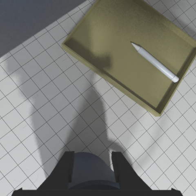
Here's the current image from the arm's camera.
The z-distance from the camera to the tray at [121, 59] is 24.9cm.
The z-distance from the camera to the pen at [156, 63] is 24.9cm.
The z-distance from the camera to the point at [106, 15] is 25.3cm.
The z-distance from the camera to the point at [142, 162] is 23.8cm.
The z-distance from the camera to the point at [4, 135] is 20.9cm.
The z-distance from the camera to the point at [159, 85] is 25.5cm.
